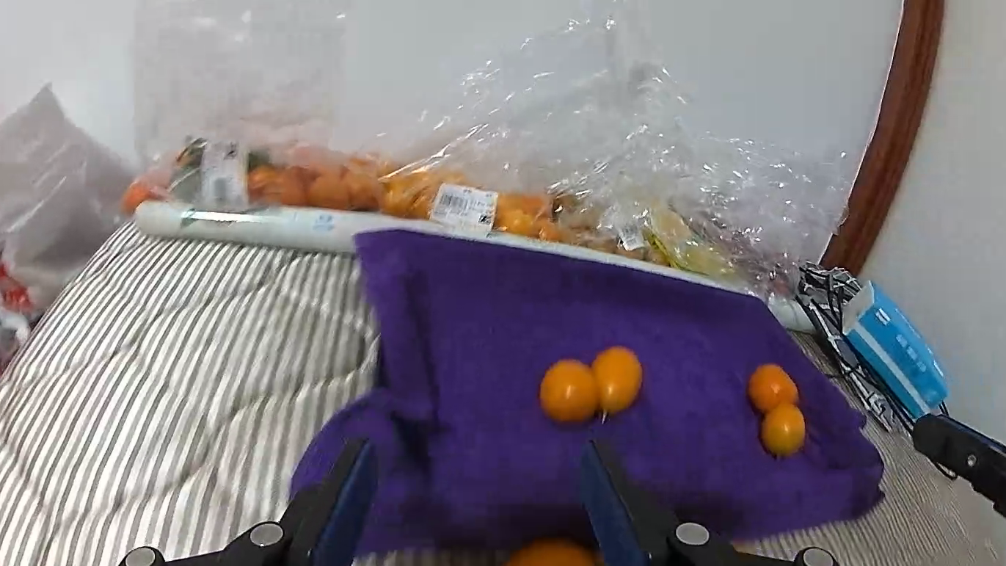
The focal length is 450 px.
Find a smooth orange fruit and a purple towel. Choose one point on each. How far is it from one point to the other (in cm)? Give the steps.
Smooth orange fruit: at (569, 386), depth ≈ 22.9 cm
Purple towel: at (476, 320), depth ≈ 29.4 cm
Difference across the image ≈ 6.0 cm
Depth difference = 29.4 - 22.9 = 6.5 cm
Total distance = √(difference across the image² + depth difference²) = √(6.0² + 6.5²) = 8.8 cm
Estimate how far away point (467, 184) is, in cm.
39.3
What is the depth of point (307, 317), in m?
0.274
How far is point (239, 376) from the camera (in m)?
0.222
